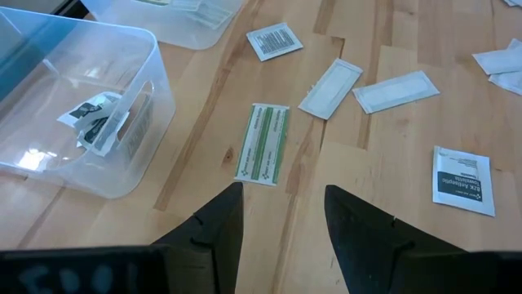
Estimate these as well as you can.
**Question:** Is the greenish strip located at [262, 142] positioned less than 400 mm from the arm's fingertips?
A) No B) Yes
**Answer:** B) Yes

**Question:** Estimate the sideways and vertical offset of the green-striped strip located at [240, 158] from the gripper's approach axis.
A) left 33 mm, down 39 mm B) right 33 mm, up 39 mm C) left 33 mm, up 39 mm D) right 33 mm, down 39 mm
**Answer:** A) left 33 mm, down 39 mm

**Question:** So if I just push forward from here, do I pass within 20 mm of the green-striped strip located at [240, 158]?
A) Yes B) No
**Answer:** B) No

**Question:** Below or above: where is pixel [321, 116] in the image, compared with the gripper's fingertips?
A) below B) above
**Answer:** B) above

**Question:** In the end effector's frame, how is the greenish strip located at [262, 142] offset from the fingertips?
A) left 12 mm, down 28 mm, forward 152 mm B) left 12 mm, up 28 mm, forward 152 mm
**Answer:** A) left 12 mm, down 28 mm, forward 152 mm

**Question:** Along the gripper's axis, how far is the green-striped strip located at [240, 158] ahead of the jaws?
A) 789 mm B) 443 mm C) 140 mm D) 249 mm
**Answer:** C) 140 mm

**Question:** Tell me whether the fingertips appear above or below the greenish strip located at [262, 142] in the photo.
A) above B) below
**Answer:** B) below

